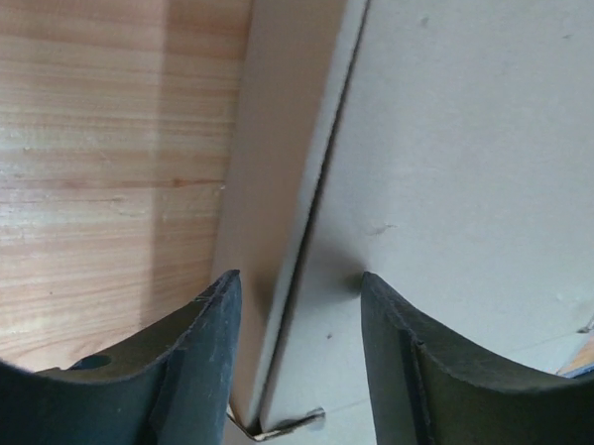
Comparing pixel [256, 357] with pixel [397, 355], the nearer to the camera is pixel [397, 355].
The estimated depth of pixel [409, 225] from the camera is 0.149 m.
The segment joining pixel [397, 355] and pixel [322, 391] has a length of 0.086 m.
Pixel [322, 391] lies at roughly 0.167 m from the camera.
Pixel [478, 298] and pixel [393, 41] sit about 0.132 m from each other.
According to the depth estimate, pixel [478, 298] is 0.196 m from the camera.
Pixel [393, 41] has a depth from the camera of 0.113 m.
